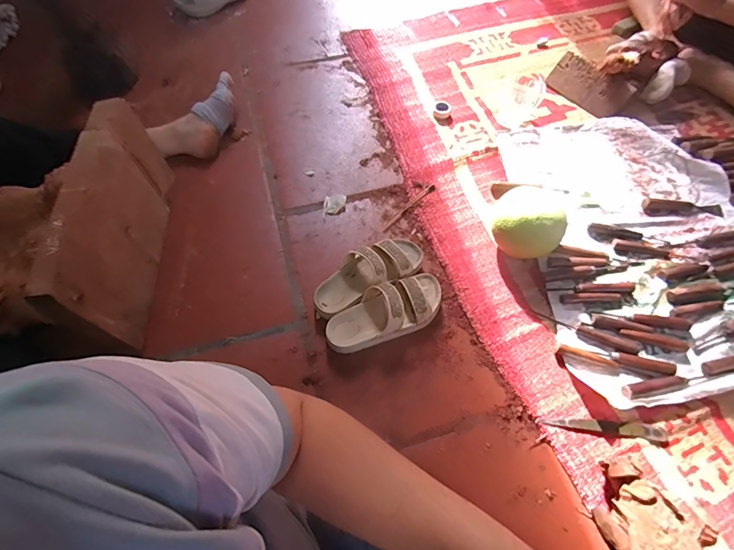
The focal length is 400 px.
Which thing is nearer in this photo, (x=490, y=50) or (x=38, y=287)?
(x=38, y=287)

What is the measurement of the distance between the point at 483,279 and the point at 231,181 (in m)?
0.588

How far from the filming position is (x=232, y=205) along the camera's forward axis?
0.869 metres

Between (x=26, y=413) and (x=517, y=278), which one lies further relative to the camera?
(x=517, y=278)

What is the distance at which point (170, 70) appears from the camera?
3.410 feet

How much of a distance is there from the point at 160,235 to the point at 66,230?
212 mm

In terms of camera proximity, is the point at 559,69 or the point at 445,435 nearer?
the point at 445,435

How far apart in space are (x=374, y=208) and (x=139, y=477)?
0.766m

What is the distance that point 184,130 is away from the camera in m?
0.904

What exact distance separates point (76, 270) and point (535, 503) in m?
0.760

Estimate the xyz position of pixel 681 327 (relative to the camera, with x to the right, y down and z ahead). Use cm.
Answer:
(56.7, 9.4, 72.4)

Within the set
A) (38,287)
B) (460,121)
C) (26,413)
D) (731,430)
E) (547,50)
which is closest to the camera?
(26,413)

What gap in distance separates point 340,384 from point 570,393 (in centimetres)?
39.2

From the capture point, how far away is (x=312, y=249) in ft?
2.707

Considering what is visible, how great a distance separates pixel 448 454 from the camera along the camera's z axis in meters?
0.636

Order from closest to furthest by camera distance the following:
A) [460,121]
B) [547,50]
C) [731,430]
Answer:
[731,430] < [460,121] < [547,50]

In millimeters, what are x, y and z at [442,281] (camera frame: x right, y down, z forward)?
(148, 13, 785)

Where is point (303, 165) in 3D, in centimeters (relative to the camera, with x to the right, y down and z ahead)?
(-14.6, -25.3, 93.0)

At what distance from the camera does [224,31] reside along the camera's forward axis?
45.52 inches

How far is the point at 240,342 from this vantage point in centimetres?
71.9

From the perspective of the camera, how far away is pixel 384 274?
73.9 centimetres

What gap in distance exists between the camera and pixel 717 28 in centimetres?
105.6

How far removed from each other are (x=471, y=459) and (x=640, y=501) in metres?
0.224
